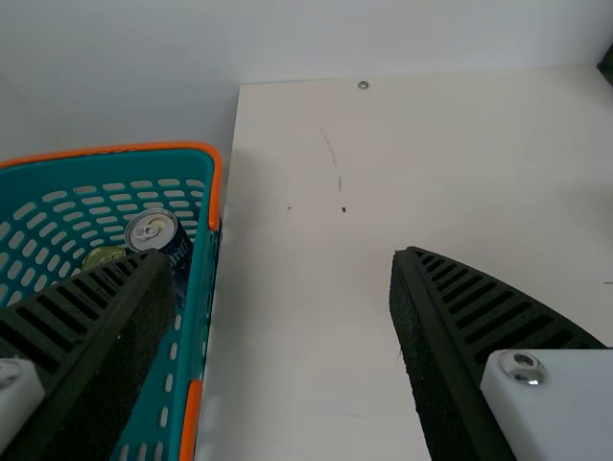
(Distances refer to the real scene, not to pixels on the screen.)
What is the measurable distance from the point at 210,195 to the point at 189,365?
148 mm

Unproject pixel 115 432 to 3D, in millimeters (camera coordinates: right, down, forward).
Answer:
(-43, 45, 84)

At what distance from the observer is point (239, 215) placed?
40.4 centimetres

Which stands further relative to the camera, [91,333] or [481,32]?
[481,32]

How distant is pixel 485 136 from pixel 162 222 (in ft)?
1.250

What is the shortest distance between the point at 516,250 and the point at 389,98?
0.249m

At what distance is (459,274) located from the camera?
0.333 feet

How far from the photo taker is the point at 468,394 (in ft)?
0.228

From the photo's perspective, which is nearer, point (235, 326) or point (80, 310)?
point (80, 310)

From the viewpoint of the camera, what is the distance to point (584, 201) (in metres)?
0.385

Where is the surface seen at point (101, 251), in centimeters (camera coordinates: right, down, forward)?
(-27.9, 2.8, 50.6)

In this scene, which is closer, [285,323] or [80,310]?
[80,310]

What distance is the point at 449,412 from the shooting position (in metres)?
0.072

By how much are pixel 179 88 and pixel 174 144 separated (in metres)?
0.168

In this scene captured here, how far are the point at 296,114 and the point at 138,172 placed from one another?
20.6 centimetres

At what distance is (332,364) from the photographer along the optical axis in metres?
0.315

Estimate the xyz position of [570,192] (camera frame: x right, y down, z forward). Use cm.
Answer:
(28.0, -4.0, 39.2)

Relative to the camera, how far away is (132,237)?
1.251 feet

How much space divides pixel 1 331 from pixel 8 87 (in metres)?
0.598

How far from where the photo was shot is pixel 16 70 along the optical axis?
1.633 feet

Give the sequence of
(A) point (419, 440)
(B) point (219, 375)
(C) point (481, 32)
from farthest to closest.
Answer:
(C) point (481, 32) > (B) point (219, 375) > (A) point (419, 440)

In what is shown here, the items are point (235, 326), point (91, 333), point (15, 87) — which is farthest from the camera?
point (15, 87)

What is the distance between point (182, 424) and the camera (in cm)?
23.1
